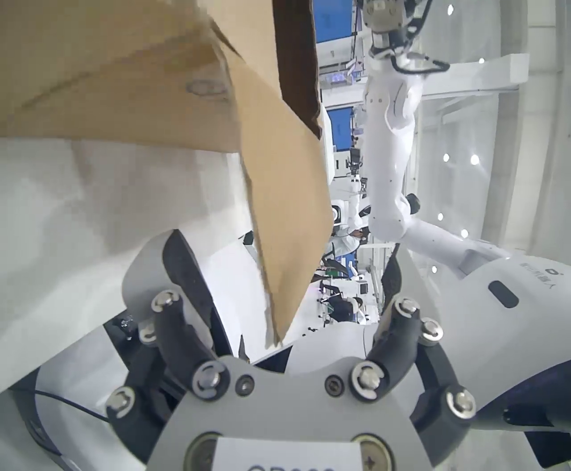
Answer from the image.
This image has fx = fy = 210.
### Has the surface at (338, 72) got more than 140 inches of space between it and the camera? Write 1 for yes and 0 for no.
1

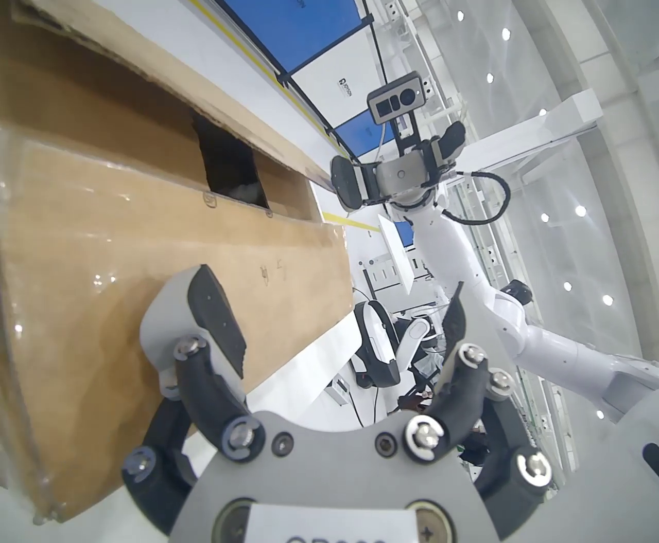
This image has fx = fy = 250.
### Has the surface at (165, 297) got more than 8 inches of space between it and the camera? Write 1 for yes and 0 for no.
0

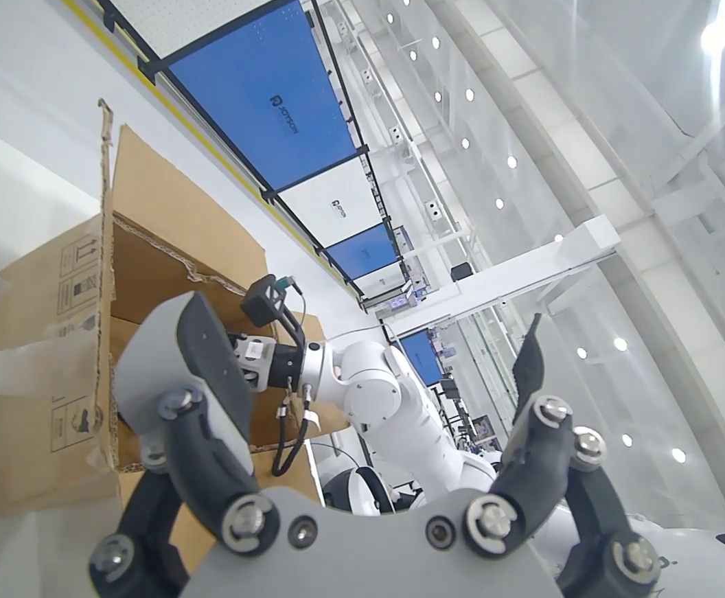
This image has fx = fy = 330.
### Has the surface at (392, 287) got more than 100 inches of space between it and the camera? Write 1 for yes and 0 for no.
1

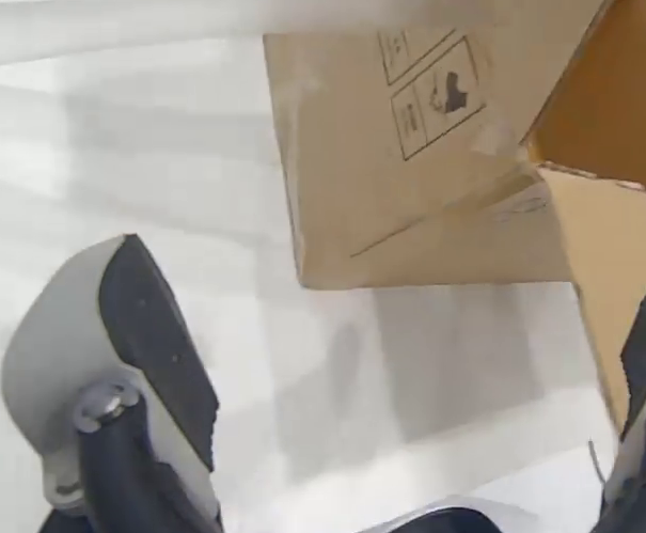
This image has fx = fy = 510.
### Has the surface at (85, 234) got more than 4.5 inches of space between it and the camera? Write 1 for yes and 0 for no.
1

